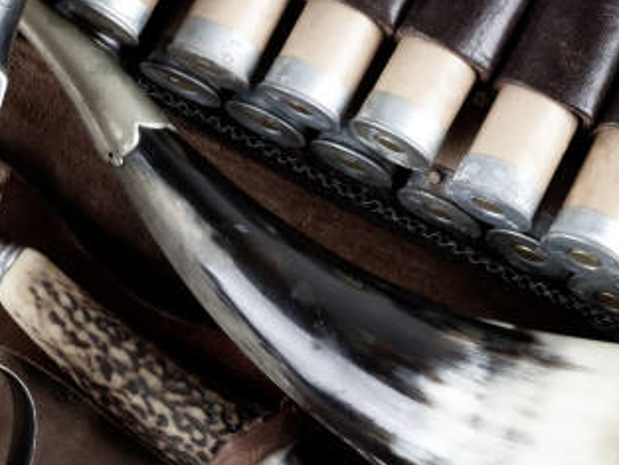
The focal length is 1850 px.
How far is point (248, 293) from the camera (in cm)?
44.2
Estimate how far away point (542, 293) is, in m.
0.480
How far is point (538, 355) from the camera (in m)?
0.440
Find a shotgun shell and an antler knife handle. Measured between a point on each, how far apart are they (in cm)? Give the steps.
Shotgun shell: at (321, 64), depth ≈ 44.8 cm
Antler knife handle: at (135, 378), depth ≈ 46.0 cm
Gap across the image ≈ 9.0 cm
Depth gap = 46.0 − 44.8 = 1.2 cm
Total distance = √(gap across the image² + depth gap²) = √(9.0² + 1.2²) = 9.1 cm
